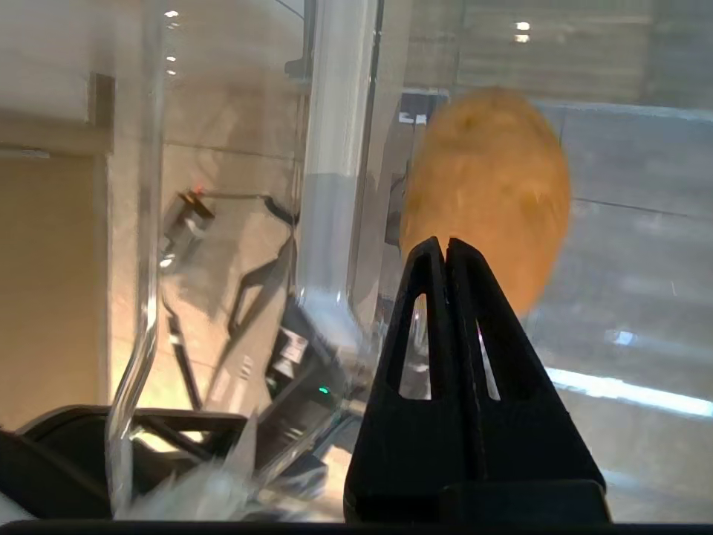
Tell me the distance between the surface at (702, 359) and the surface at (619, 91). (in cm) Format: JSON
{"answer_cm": 13.0}

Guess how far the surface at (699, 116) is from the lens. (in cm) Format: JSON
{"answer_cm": 19.5}

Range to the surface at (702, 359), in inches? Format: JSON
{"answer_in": 8.2}

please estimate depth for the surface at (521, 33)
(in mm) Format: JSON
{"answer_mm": 221}

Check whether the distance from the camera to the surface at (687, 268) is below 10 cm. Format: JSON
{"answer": false}

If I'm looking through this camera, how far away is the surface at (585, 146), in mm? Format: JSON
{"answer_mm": 219}

